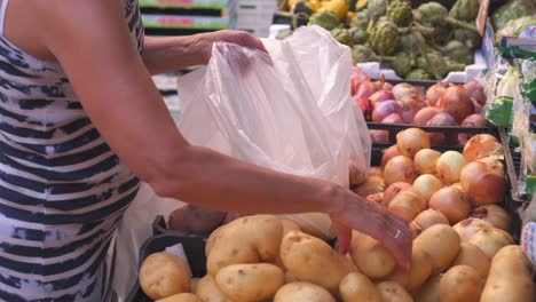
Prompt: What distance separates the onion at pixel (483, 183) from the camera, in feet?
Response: 5.4 ft or so.

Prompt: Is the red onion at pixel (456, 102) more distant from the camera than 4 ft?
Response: yes

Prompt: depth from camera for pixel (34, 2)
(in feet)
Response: 3.9 ft.

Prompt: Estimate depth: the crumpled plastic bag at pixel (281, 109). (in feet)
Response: It's 5.2 ft away.

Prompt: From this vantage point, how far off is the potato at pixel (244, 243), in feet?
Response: Maybe 4.5 ft.

